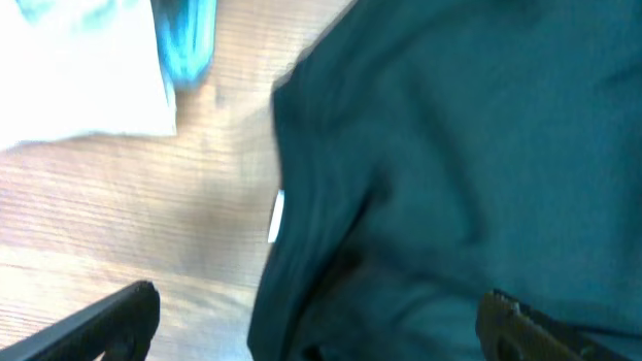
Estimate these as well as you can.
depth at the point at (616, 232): 22 cm
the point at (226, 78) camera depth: 22 cm
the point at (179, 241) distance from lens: 22 cm
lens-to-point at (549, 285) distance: 22 cm
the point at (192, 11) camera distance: 20 cm
